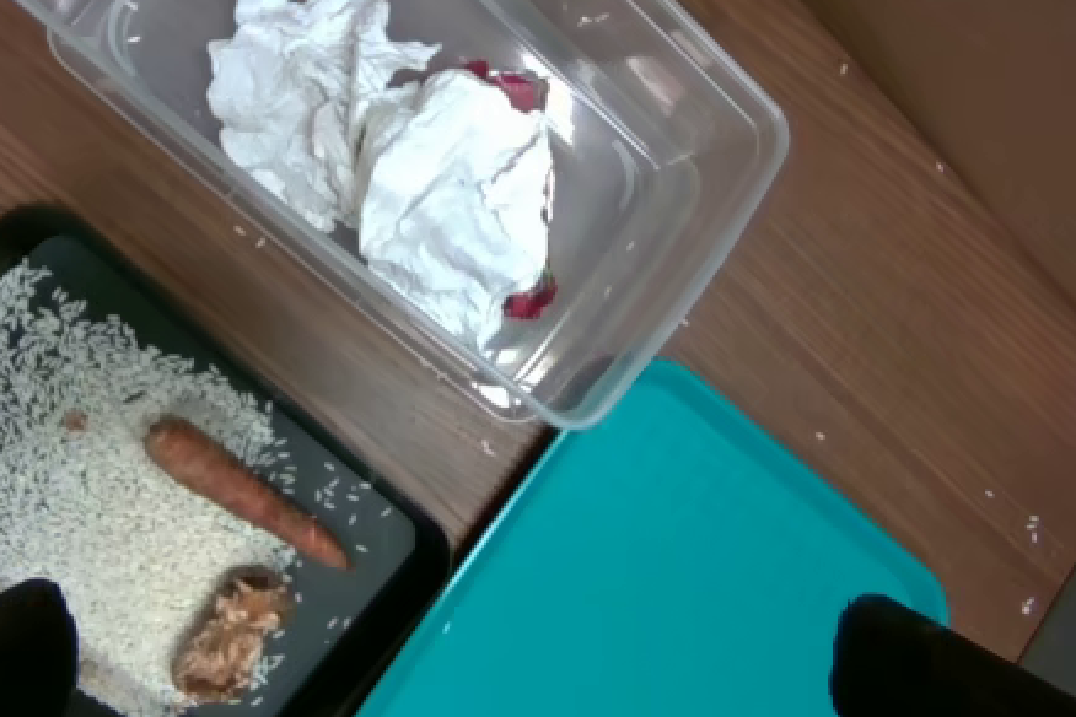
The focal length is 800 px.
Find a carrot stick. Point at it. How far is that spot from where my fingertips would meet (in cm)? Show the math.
Where the fingertips would meet: pixel (450, 627), depth ≈ 9.5 cm
Carrot stick: pixel (190, 455), depth ≈ 38.4 cm
Ahead = object depth - fingertip depth = 38.4 - 9.5 = 28.9 cm
Right of the fingertips ≈ -12.8 cm
Down from the fingertips ≈ 2.0 cm
Distance = √(ahead² + right² + down²) = √(28.9² + (-12.8)² + 2.0²) = 31.7 cm
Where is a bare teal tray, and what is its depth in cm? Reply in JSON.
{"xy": [615, 659], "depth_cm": 46.8}
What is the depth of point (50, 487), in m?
0.39
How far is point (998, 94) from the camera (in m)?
0.46
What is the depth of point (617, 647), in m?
0.47
